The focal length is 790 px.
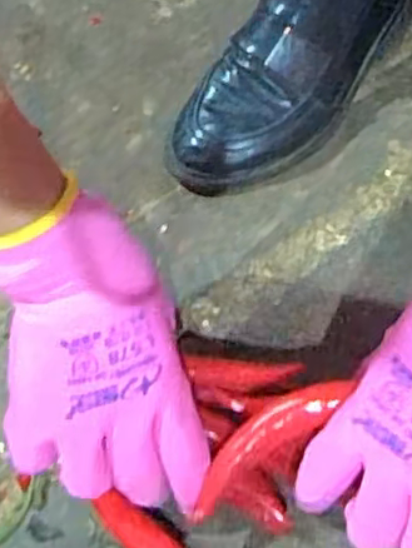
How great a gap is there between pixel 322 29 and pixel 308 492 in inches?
11.81

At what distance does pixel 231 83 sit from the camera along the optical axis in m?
0.532

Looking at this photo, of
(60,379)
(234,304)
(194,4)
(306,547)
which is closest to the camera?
(60,379)

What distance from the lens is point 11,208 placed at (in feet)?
1.149

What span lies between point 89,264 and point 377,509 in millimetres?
173

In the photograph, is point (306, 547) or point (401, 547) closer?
point (401, 547)

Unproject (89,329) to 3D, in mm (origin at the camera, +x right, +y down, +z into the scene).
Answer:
(-55, 26, 382)

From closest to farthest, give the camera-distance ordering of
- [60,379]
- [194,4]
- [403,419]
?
1. [403,419]
2. [60,379]
3. [194,4]

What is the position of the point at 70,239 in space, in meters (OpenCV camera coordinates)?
(-0.064, -0.017, 0.375)

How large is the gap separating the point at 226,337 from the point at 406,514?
0.164 metres

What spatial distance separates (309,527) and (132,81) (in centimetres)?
34.6

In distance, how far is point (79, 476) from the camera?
0.395m

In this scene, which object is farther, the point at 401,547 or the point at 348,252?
the point at 348,252

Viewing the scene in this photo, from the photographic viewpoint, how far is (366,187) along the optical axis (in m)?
0.534

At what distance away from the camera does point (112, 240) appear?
15.35 inches

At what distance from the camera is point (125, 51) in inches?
24.35

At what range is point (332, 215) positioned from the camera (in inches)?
20.66

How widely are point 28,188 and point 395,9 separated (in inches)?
14.03

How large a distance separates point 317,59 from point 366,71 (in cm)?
6.7

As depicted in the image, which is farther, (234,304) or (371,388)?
(234,304)

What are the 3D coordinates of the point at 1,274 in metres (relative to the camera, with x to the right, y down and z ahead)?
(-0.098, 0.000, 0.385)

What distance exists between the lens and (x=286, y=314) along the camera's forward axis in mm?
491

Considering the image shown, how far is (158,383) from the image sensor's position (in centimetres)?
37.9
